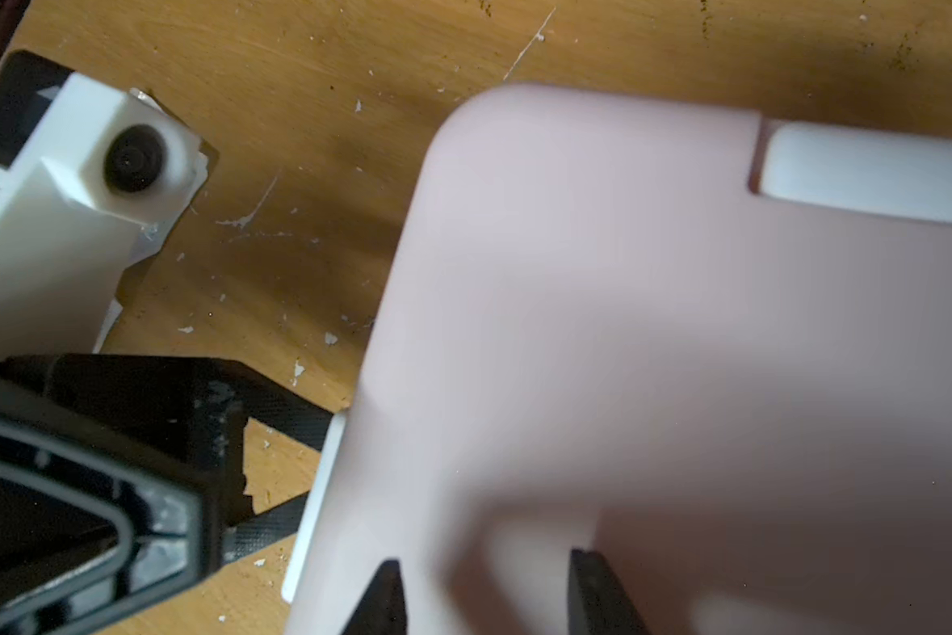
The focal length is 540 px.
Question: what's the side-to-side gap from the fingers to the pink lid at (784,427)
Answer: Lining my fingers up with the pink lid at (784,427) takes a sideways move of 0.050 meters right.

Question: What forward advance puts the fingertips level with the pink lid at (784,427)?
Answer: The gripper's remaining advance to be level with the pink lid at (784,427) is 0.008 meters.

